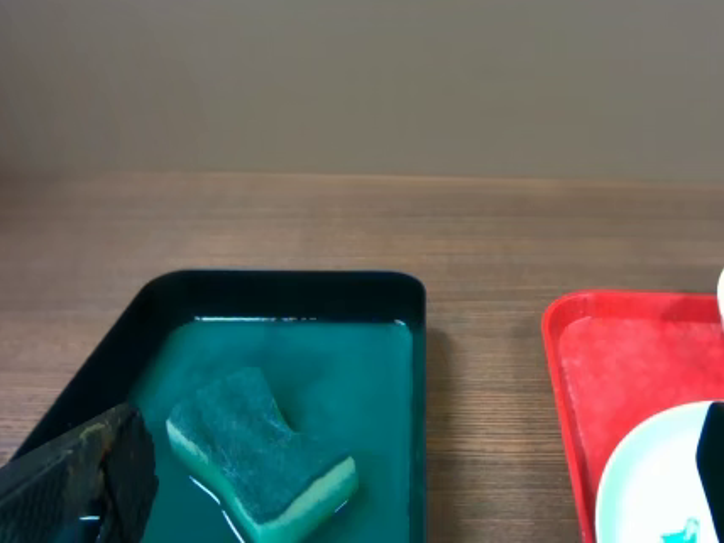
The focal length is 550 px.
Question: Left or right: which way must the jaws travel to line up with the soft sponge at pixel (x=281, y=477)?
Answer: left

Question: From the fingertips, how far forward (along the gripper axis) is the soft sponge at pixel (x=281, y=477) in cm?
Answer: 9.9

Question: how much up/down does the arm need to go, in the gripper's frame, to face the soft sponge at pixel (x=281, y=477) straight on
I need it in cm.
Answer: down 12.7

